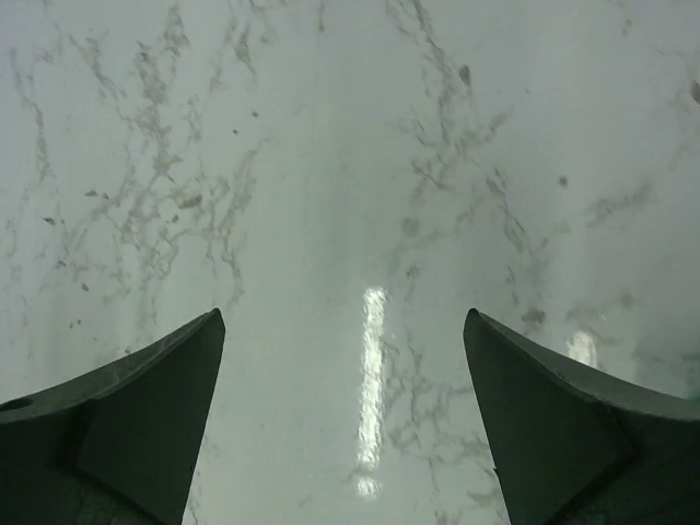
The spot at pixel column 54, row 436 and the spot at pixel column 381, row 221 differ in depth, and the closer of them is the spot at pixel column 54, row 436.
The image puts the spot at pixel column 208, row 235 at a depth of 0.36 meters.
The spot at pixel column 208, row 235 lies at a distance from the spot at pixel column 54, row 436 of about 0.31 meters.
The estimated distance from the spot at pixel column 503, row 478 to the spot at pixel column 631, row 187 is 0.20 meters.
